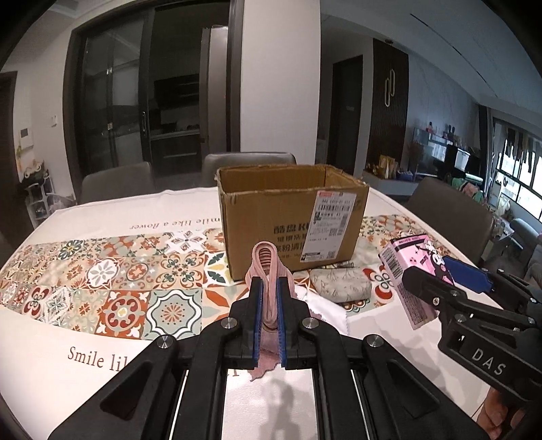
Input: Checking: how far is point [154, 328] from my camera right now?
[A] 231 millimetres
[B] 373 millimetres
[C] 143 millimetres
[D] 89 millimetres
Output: [A]
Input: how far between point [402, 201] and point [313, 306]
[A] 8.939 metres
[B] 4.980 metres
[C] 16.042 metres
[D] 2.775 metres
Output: [D]
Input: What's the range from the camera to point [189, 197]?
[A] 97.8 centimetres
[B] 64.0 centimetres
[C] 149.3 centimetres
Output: [B]
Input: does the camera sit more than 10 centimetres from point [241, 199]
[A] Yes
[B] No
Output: [A]
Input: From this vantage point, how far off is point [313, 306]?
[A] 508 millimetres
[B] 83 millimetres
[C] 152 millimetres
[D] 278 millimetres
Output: [D]
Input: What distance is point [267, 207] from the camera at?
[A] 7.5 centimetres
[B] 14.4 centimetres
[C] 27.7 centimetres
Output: [C]
